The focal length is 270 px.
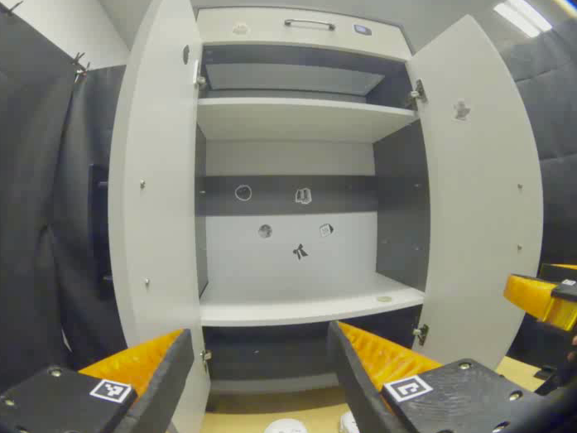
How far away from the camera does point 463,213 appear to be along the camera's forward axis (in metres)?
0.41

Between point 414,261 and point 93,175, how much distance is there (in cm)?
109.4

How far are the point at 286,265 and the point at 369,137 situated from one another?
47.5cm

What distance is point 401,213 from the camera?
62.6 cm

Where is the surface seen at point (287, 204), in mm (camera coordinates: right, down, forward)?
(-2, -36, 730)

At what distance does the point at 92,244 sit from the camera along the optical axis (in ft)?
2.58

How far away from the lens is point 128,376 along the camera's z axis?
0.262 ft

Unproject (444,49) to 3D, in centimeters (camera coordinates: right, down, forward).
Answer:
(35.6, -39.3, 38.2)

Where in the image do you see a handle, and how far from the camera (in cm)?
(309, 24), 48.9 cm

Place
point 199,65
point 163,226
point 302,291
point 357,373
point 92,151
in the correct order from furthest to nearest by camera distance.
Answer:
point 92,151 > point 302,291 > point 199,65 > point 163,226 > point 357,373

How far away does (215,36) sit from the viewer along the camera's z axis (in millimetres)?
452

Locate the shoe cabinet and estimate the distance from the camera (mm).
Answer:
[300,147], 733 mm

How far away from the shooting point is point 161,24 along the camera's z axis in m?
0.20

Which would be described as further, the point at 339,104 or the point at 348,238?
the point at 348,238

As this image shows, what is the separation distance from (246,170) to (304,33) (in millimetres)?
444

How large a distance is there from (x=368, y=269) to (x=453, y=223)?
377 mm

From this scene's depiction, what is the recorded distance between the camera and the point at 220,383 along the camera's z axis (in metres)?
0.46

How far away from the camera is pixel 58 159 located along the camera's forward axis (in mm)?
761

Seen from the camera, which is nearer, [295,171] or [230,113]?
[230,113]
